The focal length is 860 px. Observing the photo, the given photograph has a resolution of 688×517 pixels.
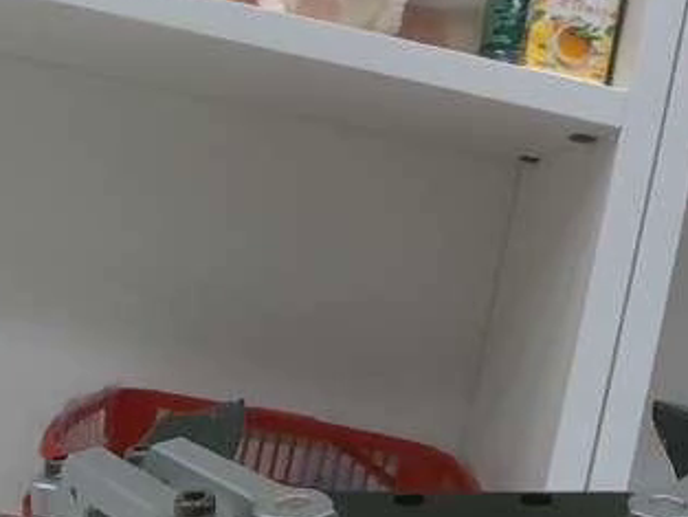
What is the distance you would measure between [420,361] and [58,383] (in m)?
0.259

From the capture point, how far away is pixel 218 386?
2.073 ft

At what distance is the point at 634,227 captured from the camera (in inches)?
15.31

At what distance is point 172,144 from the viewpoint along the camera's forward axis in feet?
2.046

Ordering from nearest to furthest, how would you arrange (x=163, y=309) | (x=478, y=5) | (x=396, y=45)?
(x=396, y=45)
(x=478, y=5)
(x=163, y=309)

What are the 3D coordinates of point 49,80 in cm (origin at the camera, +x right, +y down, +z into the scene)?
(-20.9, -12.7, 62.1)

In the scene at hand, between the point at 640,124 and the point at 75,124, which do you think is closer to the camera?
the point at 640,124

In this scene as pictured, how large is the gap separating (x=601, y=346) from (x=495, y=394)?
167 mm

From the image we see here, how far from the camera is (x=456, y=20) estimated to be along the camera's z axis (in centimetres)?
58.7

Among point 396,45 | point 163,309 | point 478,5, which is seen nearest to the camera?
point 396,45

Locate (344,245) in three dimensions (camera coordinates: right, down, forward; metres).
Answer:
(0.001, -0.010, 0.628)

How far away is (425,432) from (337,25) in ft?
1.086

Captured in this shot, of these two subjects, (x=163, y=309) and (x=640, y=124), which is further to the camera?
(x=163, y=309)

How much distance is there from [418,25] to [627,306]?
28.0 cm

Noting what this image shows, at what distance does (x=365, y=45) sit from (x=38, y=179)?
331 mm

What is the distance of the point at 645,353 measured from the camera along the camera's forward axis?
1.283 ft

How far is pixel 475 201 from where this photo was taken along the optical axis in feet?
2.058

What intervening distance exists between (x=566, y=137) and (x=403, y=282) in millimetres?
211

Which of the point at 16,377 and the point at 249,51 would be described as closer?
the point at 249,51

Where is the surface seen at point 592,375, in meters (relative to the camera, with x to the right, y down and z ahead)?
(0.115, 0.054, 0.392)

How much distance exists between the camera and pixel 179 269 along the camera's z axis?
62.8 cm

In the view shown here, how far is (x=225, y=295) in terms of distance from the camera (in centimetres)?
62.9

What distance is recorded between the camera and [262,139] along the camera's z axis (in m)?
0.624
